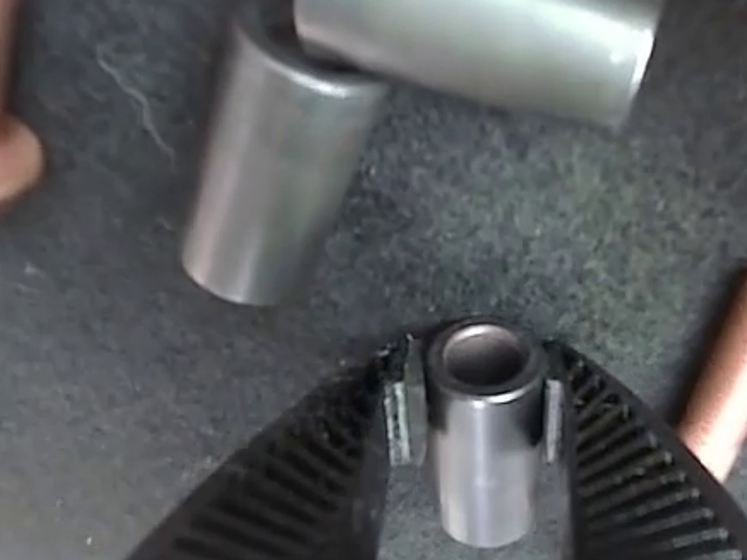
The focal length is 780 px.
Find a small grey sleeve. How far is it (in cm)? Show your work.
Pixel: (477, 437)
Opposite edges: (430, 432), (542, 432)
Apparent size = 542 - 430 = 112 px
Real size ~ 1.7 cm
Distance = focal length * real size / apparent size = 780 * 1.7 / 112 = 11.8 cm
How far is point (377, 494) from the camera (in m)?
0.11
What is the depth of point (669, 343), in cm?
12.8
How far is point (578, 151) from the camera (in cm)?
11.0
